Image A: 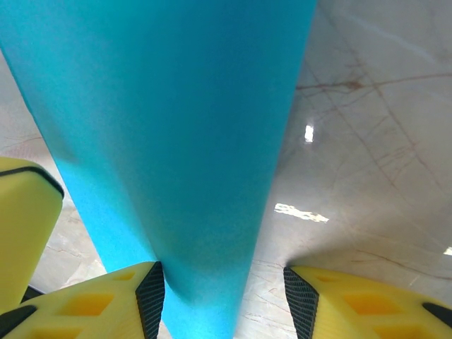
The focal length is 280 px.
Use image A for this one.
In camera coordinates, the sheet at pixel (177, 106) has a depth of 6 cm.
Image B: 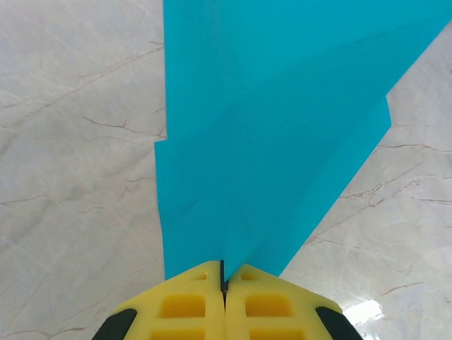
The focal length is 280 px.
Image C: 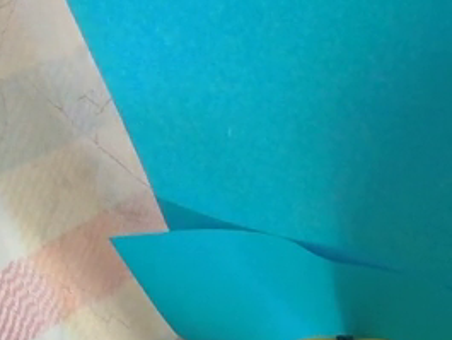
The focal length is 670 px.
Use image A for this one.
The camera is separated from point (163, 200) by 9 cm.
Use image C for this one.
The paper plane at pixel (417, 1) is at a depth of 6 cm.
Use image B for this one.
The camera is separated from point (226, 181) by 11 cm.
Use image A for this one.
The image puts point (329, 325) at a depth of 6 cm.
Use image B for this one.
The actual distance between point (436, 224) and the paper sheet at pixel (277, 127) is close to 8 cm.
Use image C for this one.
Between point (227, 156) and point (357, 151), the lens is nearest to point (357, 151).
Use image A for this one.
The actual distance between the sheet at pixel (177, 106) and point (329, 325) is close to 6 cm.
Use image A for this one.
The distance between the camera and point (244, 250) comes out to 9 cm.
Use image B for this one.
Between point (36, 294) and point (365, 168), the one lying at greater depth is point (365, 168).
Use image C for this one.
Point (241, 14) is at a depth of 8 cm.
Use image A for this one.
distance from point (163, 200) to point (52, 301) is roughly 4 cm
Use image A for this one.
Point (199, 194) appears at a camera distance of 8 cm.
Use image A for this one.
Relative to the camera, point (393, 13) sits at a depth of 4 cm.
